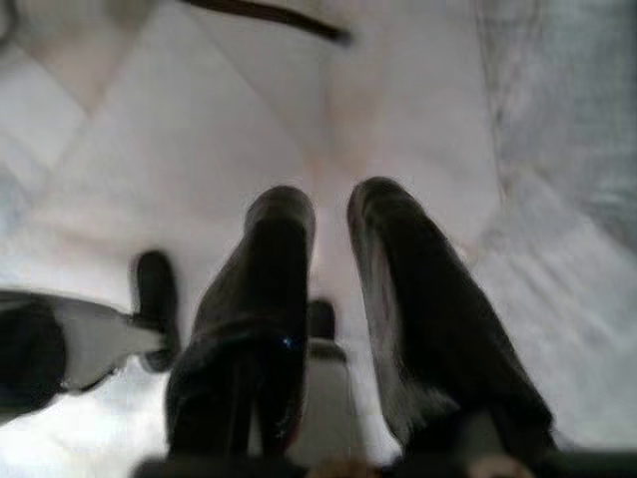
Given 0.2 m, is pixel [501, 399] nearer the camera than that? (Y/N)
Y
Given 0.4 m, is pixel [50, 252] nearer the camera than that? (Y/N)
N
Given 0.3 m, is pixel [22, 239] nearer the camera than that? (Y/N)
N
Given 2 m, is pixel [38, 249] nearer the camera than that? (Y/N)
Y
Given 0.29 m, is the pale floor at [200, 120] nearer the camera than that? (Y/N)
N
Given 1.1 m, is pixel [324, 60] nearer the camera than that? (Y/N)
Y
